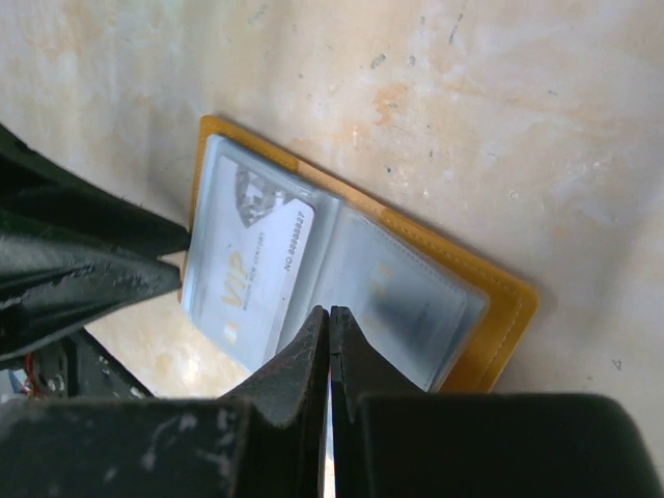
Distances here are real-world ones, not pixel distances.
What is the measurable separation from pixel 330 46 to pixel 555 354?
0.421 feet

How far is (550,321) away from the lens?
0.428ft

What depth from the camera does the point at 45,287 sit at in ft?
0.607

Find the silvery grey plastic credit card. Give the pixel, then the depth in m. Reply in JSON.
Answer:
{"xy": [253, 275], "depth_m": 0.188}

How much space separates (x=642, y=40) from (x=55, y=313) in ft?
0.759

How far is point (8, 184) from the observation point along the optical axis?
19.6cm

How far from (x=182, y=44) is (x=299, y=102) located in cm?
8.0

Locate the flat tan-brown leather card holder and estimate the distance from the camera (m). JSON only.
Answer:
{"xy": [501, 302], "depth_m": 0.136}

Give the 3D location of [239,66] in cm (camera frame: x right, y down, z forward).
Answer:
(-3.9, -7.8, 19.2)

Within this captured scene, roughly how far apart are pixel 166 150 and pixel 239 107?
0.201 feet

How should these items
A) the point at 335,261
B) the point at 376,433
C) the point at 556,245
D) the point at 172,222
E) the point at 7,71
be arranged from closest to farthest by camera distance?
the point at 376,433 → the point at 556,245 → the point at 335,261 → the point at 172,222 → the point at 7,71

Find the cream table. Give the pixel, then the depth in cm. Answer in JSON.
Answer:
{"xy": [579, 125], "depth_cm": 11.7}

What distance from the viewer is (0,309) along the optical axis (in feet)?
0.609

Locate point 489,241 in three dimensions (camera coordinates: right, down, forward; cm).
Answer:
(4.9, -0.2, 13.8)

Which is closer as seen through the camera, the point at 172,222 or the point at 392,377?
the point at 392,377

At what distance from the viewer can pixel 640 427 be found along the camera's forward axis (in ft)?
0.393

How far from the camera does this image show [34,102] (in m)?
0.327

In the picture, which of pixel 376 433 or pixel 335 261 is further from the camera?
pixel 335 261

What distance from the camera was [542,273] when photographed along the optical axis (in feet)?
0.425

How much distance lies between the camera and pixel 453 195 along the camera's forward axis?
0.143 metres
